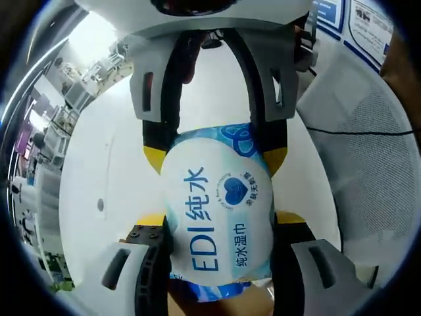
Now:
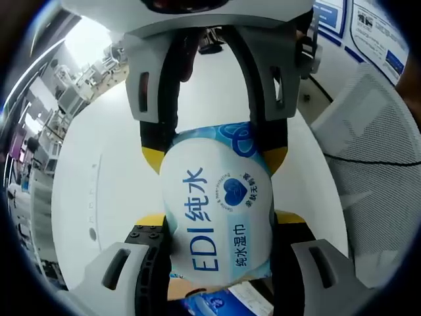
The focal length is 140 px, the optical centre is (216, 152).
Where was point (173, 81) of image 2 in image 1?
on the gripper
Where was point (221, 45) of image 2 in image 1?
[222, 41]
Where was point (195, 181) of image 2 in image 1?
moved
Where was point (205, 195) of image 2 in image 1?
moved
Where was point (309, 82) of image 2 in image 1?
[310, 76]
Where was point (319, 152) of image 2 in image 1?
[301, 125]
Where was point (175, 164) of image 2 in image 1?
moved
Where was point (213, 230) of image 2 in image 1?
moved
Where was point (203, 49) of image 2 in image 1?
[205, 43]
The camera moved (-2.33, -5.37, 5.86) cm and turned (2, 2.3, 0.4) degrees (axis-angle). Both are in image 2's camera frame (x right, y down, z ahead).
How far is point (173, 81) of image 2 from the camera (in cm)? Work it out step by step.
In image 1: it moves with the camera, so can't triangulate
Estimated depth ≈ 7.7 cm
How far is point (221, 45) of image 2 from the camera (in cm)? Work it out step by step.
In image 1: (222, 41)
Lens distortion: too large to triangulate
Estimated depth ≈ 49.6 cm
